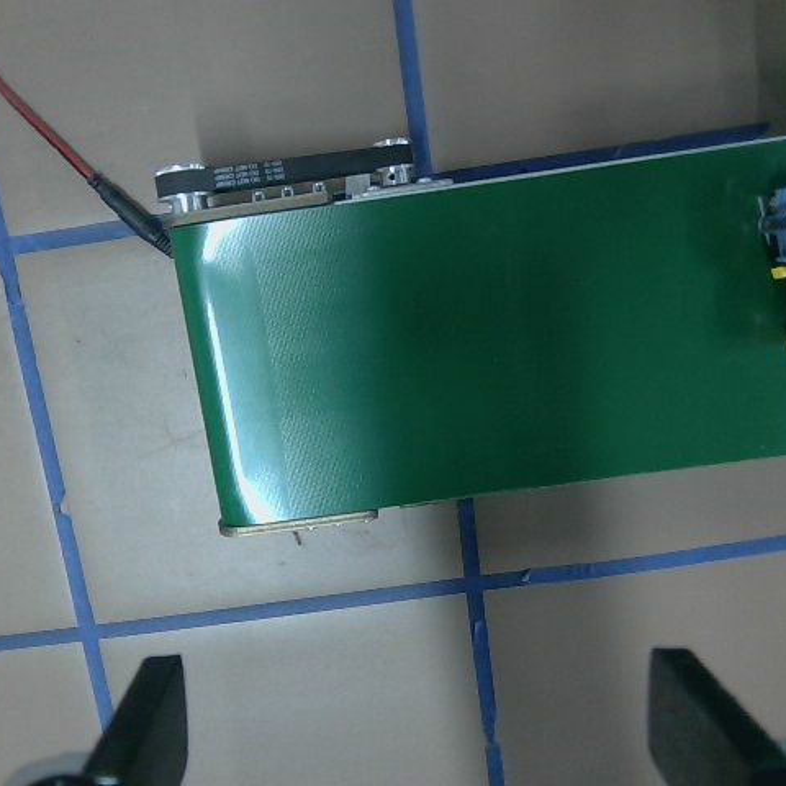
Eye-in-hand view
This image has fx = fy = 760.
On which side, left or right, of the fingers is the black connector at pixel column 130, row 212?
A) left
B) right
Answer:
A) left
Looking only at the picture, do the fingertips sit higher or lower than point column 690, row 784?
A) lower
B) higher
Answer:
B) higher
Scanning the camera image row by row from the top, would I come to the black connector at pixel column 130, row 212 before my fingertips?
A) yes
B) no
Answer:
A) yes
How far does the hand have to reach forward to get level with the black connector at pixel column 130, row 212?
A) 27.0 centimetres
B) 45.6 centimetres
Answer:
A) 27.0 centimetres
